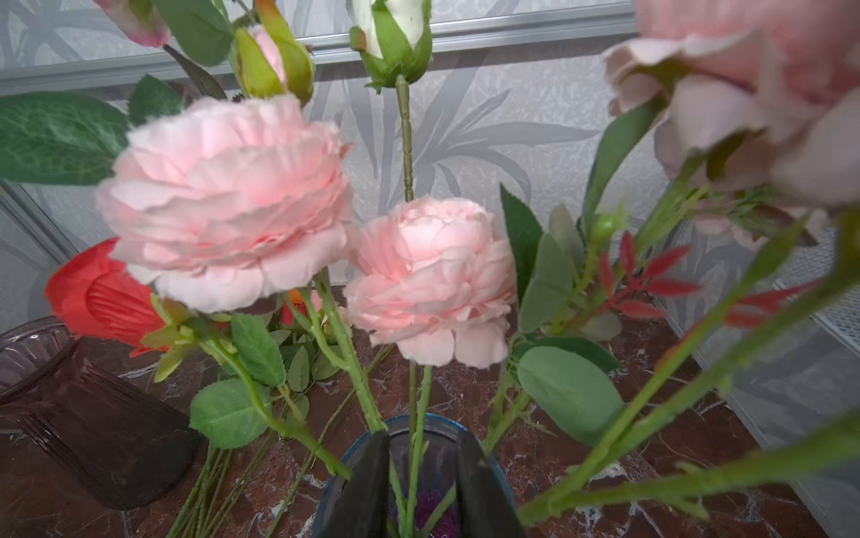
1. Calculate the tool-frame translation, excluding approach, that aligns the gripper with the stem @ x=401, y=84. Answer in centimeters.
0.7 centimeters to the left, 9.8 centimeters up.
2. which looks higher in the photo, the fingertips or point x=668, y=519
The fingertips.
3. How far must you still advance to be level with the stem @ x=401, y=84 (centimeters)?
13.2 centimeters.
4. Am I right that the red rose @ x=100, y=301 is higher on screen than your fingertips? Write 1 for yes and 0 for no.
1.
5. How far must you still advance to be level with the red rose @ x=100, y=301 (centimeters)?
5.3 centimeters.
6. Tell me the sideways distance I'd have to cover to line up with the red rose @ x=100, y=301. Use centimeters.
13.9 centimeters to the left.
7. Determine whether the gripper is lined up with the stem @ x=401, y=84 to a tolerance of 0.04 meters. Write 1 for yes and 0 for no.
0
